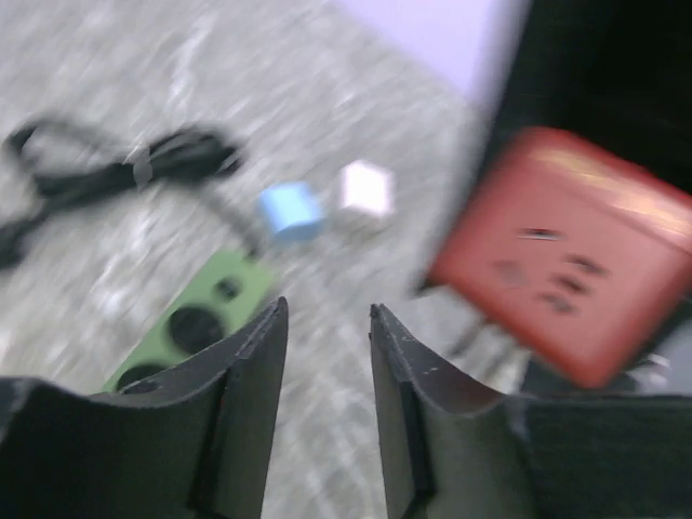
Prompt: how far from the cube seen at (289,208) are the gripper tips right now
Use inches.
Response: 8.5in from the fingertips.

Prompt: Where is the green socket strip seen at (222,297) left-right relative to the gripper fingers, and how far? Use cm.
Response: Estimate: 7.6cm to the left.

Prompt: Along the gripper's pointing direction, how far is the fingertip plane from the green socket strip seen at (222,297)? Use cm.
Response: Approx. 7.8cm.

